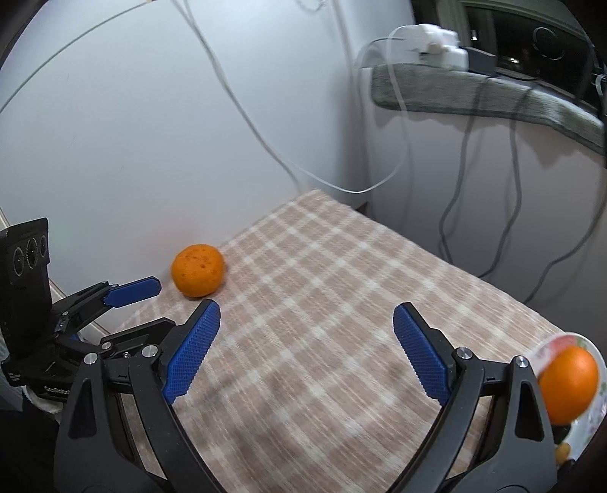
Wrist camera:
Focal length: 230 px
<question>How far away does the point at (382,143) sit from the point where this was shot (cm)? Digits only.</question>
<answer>42.2</answer>
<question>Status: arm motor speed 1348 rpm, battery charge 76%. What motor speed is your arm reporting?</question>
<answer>My arm is reporting a motor speed of 1348 rpm.</answer>
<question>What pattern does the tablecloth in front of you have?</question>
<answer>A beige and white plaid check</answer>
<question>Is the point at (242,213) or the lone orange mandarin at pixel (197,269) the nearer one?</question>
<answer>lone orange mandarin at pixel (197,269)</answer>
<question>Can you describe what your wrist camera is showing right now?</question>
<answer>I see a table covered with a cloth, set against pale walls with several cables hanging down. There is an orange fruit on the cloth to the left and another on a plate at the lower right. My gripper fingers are in the foreground, and part of another black gripper is visible at the left.</answer>
